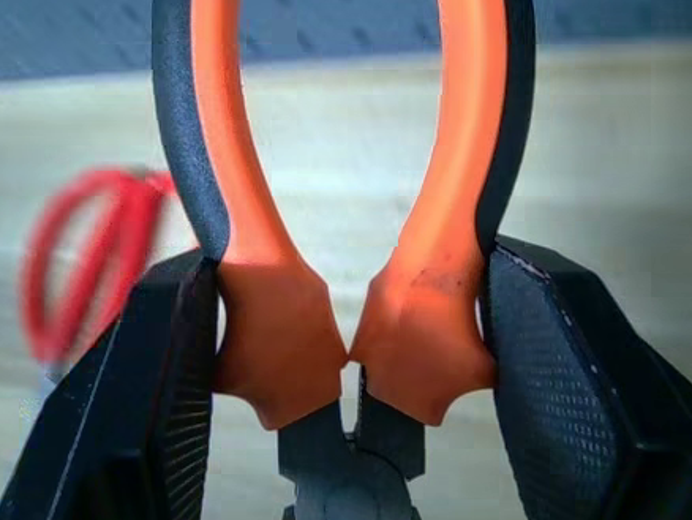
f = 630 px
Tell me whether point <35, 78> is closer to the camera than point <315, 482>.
No.
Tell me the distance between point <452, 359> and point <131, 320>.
About 44 millimetres.
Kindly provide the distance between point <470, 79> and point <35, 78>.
About 306 millimetres.
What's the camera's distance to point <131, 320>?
About 71 millimetres.
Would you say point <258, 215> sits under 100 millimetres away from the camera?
Yes.
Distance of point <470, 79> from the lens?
About 86 millimetres.
